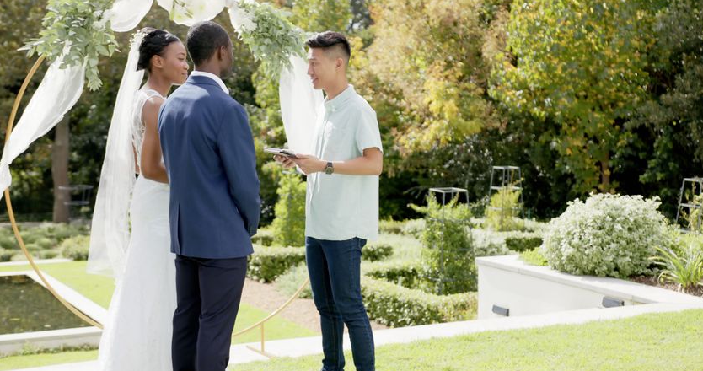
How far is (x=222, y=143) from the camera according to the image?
137 inches

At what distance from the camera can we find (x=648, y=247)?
796 cm

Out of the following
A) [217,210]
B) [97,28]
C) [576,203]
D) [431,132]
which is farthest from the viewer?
[431,132]

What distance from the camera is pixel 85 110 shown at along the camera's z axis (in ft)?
75.1

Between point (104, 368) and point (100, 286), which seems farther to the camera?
point (100, 286)

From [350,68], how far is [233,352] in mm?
14291

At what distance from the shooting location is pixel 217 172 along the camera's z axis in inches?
140

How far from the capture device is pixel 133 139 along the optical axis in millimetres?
4213

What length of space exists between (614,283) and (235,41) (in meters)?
13.5

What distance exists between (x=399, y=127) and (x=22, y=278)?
9.78 m

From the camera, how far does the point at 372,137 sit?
4.14 meters

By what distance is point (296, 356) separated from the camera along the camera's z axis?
5.33 meters

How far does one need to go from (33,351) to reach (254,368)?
341cm

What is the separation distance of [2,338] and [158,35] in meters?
4.62

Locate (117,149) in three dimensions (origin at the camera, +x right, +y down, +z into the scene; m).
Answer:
(-1.28, -0.20, 4.40)

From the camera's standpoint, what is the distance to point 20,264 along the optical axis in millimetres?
13103

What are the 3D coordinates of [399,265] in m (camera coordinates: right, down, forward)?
(0.63, 1.04, 10.46)

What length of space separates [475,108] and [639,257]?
9022 mm

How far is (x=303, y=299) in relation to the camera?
10.2 metres

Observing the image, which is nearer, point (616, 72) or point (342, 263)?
point (342, 263)

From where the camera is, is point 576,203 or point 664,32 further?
point 664,32

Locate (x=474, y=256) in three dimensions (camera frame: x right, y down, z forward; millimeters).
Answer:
(1584, 914, 10248)

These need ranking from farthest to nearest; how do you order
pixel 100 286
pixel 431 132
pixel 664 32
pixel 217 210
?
pixel 431 132, pixel 664 32, pixel 100 286, pixel 217 210
